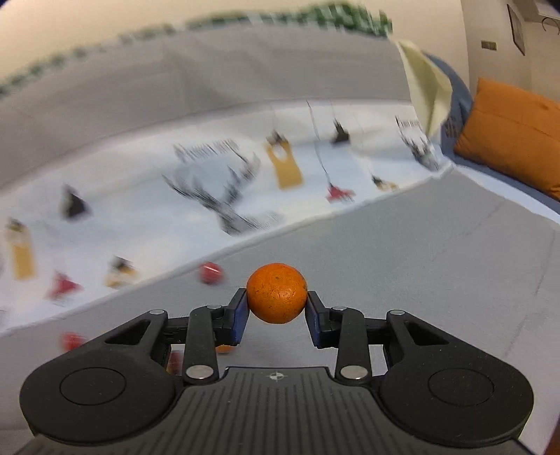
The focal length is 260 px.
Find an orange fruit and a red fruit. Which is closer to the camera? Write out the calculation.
Orange fruit: pixel (277, 289), depth: about 12.7 cm
Red fruit: pixel (210, 272), depth: about 35.9 cm
Compare the depths: 12.7 < 35.9
Answer: orange fruit
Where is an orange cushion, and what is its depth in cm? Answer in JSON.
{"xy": [494, 142], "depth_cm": 66.4}
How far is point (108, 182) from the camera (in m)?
0.409
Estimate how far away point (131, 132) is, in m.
0.412
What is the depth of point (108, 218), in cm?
41.7
